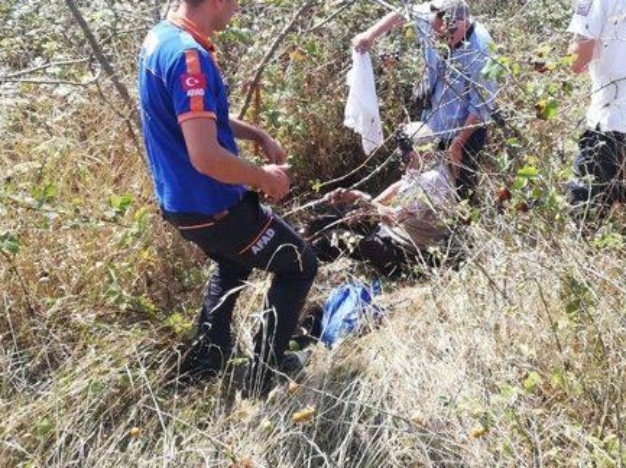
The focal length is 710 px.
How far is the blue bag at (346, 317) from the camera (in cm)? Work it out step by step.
Opposite edges: (378, 281), (321, 342)
True size ≈ 34.3 cm
Apparent size = √((378 − 321)² + (342 − 281)²) = 83 px
Distance = focal length × true size / apparent size = 710 × 34.3 / 83 = 293.4 cm
